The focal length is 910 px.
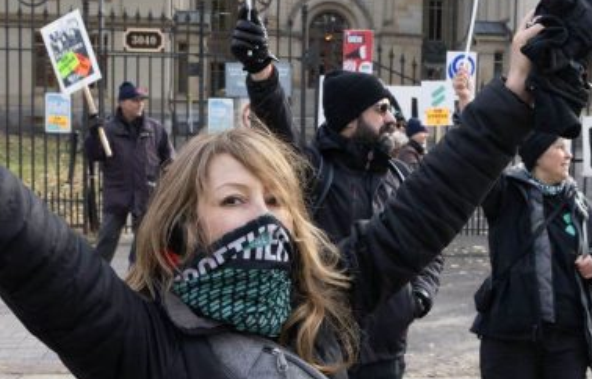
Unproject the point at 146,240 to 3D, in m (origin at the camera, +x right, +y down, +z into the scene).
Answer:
(-0.32, 0.11, 1.93)

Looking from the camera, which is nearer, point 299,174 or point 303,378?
point 303,378

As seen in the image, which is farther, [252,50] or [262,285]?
[252,50]

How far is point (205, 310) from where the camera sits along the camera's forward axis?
1759 mm

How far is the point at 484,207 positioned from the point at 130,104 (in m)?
5.21

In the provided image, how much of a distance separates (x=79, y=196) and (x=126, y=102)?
5.16 m

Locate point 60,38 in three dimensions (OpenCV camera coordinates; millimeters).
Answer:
(-2779, -1786, 10505)

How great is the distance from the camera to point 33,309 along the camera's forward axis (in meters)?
1.55

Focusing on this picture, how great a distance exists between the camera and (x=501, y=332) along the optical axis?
14.2ft

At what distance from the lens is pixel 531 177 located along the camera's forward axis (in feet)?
14.7

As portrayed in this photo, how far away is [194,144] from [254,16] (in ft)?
6.54

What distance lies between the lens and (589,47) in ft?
6.10

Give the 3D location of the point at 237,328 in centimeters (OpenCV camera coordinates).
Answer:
(-12, 27, 179)

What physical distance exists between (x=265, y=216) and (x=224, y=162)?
160 mm

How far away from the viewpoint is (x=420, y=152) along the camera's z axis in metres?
5.38

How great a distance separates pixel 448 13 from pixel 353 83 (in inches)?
2228

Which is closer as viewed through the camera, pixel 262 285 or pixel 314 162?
pixel 262 285

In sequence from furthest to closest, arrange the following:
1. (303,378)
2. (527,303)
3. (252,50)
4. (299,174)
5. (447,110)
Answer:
(447,110)
(527,303)
(252,50)
(299,174)
(303,378)

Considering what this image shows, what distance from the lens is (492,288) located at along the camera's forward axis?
14.7ft

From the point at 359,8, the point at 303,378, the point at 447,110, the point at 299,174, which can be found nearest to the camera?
the point at 303,378

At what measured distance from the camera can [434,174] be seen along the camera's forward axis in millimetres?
2029

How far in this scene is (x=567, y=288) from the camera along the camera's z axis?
4.38 metres

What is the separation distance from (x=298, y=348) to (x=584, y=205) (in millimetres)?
3031
